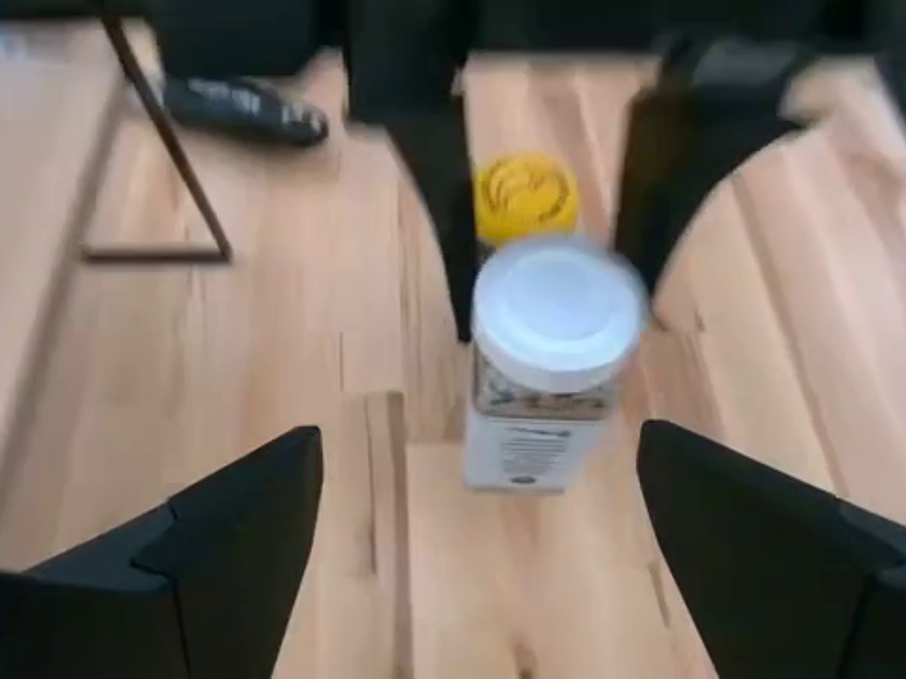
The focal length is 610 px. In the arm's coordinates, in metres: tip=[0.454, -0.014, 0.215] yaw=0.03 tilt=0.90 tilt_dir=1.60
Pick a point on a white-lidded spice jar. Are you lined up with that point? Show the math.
White-lidded spice jar: at (561, 298)
Where the gripper would land if lowered vertically: (455, 619)
Error right in the picture ≈ 0.024 m
Error up in the picture ≈ 0.055 m
Picture right, in the arm's axes = (cos(yaw), sin(yaw)) = (cos(0.03), sin(0.03)) = (1.000, 0.030)
Picture up, in the arm's axes = (-sin(yaw), cos(yaw)) = (-0.030, 1.000)
Move = error right × picture right + error up × picture up = 0.024 × (1.000, 0.030) + 0.055 × (-0.030, 1.000) = (0.022, 0.056) m
Goal = tip + move = (0.454, -0.014) + (0.022, 0.056) = (0.476, 0.042) m
Distance to move = √(0.022² + 0.056²) = 0.060 m
Lined up (within 0.02 m)? 0.060 ≥ 0.02, so no
